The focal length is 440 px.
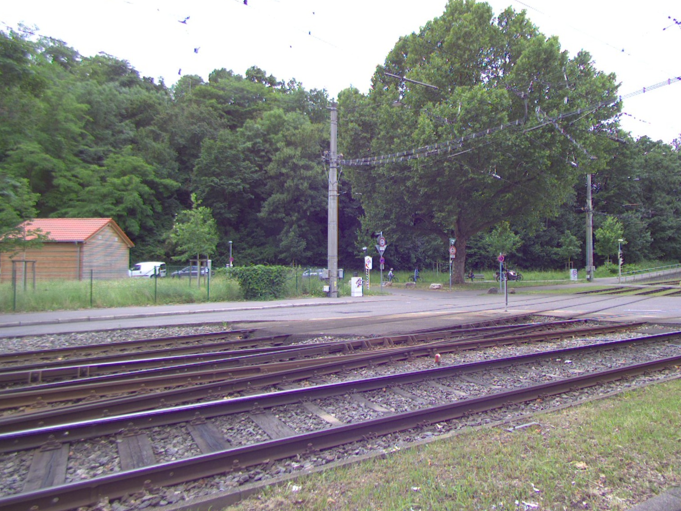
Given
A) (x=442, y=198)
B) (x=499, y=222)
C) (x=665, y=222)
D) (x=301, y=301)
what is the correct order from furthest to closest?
(x=665, y=222)
(x=499, y=222)
(x=442, y=198)
(x=301, y=301)

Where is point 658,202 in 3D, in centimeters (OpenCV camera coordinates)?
(4365, -700, 5824)

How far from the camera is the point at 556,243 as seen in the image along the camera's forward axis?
2333 inches

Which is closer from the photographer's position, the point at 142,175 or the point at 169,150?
the point at 142,175

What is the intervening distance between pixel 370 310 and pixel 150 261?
3680 centimetres

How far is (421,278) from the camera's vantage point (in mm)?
41730

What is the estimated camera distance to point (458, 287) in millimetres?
31824

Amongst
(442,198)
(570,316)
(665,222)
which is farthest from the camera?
(665,222)

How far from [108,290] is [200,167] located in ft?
113

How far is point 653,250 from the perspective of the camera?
59659 millimetres

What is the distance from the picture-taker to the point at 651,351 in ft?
27.0

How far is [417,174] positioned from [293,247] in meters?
20.8

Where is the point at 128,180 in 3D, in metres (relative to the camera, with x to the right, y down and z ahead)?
(-24.22, -8.22, 52.18)

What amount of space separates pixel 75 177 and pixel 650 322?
55586 millimetres

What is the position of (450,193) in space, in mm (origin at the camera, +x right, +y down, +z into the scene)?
(7921, -4277, 31360)

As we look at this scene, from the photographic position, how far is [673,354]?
7416 millimetres

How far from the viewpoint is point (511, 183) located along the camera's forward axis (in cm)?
3461

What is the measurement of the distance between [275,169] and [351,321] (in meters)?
41.8

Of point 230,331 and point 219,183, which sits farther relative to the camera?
point 219,183

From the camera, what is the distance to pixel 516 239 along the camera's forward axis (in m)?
59.0

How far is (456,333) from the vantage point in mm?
10950

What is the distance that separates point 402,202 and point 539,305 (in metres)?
20.9
